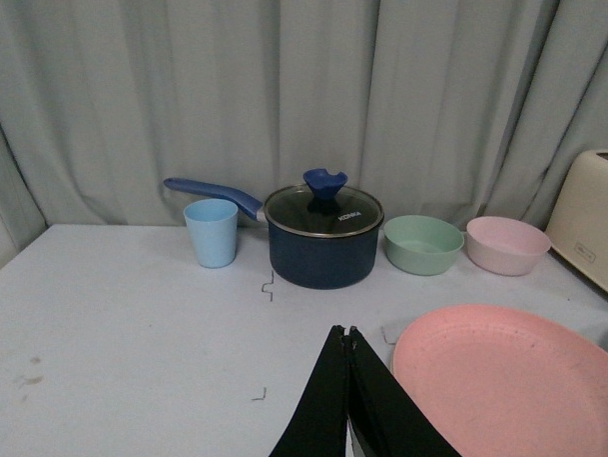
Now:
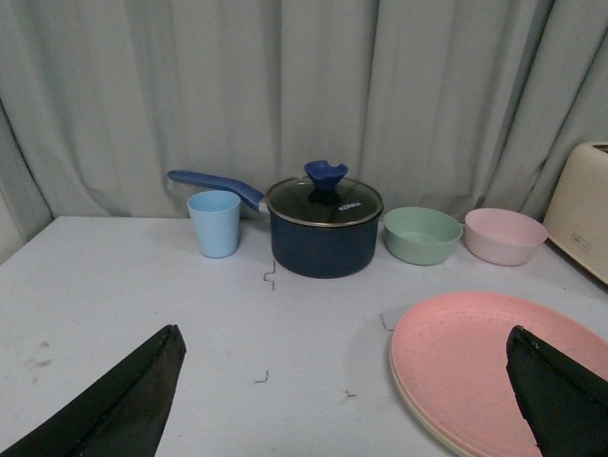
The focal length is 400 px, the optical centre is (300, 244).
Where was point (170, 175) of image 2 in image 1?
[166, 183]
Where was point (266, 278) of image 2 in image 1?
[264, 289]
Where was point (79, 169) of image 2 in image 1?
[73, 177]
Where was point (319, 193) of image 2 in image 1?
[318, 202]
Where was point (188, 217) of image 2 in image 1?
[184, 226]
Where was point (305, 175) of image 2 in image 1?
[304, 183]
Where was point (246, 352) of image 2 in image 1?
[243, 368]
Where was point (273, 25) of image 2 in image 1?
[271, 31]
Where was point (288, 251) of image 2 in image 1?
[286, 262]
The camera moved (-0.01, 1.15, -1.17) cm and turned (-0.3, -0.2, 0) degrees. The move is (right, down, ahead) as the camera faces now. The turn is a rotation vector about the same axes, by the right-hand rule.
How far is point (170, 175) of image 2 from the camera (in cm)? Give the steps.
In image 1: (166, 183)
Lens distortion: small
With the camera's turn undone = (166, 183) rotated by (0.3, 0.2, 0) degrees = (167, 181)
Shift in y = 181 - 175 = 6 px, too small to triangulate
Estimated depth ≈ 62.8 cm
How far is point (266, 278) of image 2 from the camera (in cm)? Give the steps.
In image 1: (264, 289)
Lens distortion: small
With the camera's turn undone = (264, 289) rotated by (0.3, 0.2, 0) degrees = (265, 287)
Shift in y = 287 - 278 = 9 px, too small to triangulate
Estimated depth ≈ 55.9 cm
